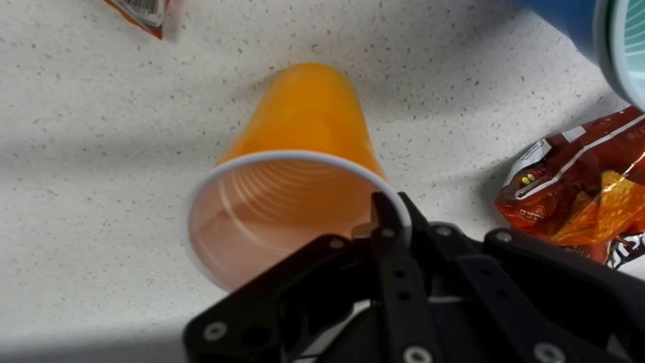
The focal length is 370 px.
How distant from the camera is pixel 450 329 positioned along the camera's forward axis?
8.6 centimetres

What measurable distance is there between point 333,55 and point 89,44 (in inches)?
5.45

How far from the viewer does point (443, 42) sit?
0.707 ft

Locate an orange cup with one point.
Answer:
[310, 118]

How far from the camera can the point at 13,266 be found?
0.30 meters

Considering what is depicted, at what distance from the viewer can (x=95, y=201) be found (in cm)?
27.0

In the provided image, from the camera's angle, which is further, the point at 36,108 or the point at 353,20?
the point at 36,108

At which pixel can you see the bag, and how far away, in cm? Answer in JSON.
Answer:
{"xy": [574, 197], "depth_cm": 23.3}

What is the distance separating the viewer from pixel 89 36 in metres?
0.21

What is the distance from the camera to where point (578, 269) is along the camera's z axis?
104mm

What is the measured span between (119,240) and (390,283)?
0.880ft

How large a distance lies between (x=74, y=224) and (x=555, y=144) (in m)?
0.35

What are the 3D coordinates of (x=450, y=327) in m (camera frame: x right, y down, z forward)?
(0.029, 0.034, 0.087)

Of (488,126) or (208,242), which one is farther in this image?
(488,126)

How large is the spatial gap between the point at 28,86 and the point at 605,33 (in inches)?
11.16

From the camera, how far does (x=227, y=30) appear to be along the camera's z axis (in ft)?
0.68

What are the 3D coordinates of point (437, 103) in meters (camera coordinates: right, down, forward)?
(0.072, -0.050, 0.237)

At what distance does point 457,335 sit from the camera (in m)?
0.09

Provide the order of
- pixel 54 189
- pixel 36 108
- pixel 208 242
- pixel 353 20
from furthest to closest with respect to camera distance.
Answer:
pixel 54 189 → pixel 36 108 → pixel 353 20 → pixel 208 242
